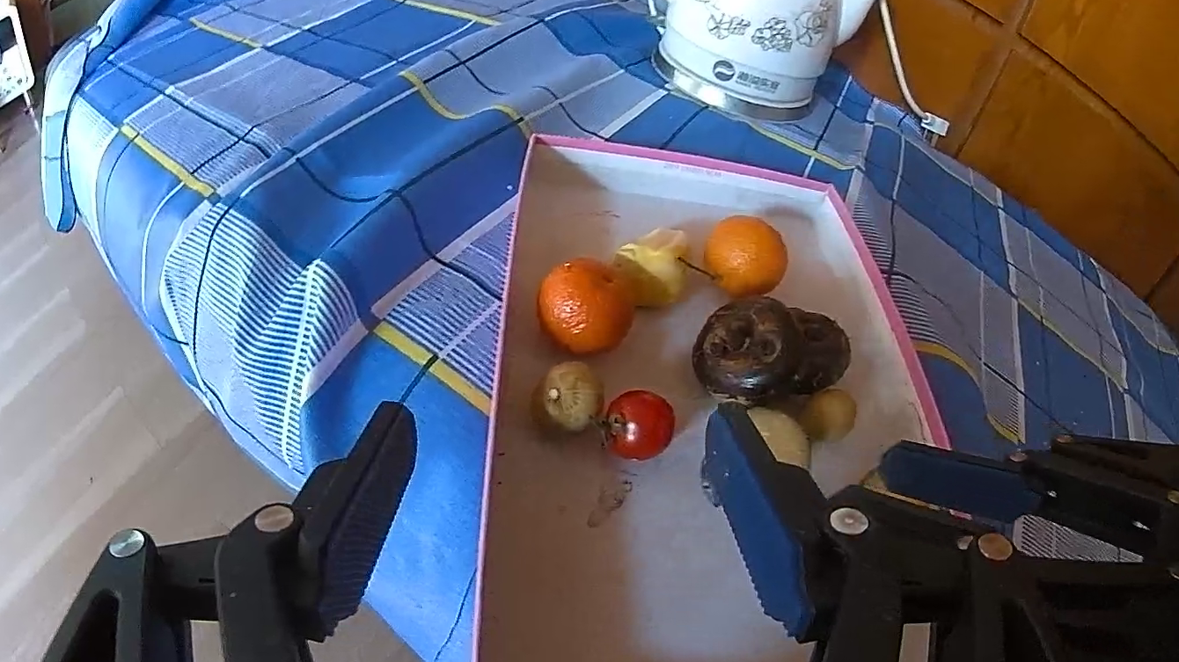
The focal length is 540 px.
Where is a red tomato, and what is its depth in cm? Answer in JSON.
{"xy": [641, 424], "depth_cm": 18.1}
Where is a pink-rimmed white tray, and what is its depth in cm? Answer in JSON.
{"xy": [651, 592], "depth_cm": 15.7}
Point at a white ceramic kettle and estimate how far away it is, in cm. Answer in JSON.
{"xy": [757, 6], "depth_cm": 35.8}
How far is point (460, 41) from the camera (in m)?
0.395
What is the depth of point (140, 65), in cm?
37.4
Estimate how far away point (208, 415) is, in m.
0.688
